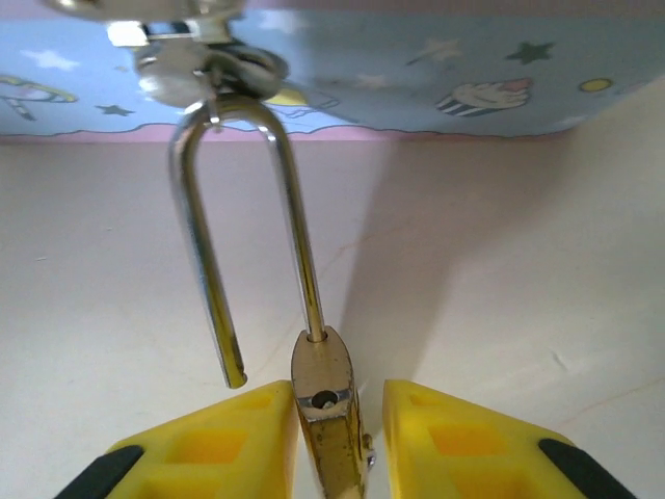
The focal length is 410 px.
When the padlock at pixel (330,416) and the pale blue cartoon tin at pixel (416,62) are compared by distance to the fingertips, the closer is the padlock.
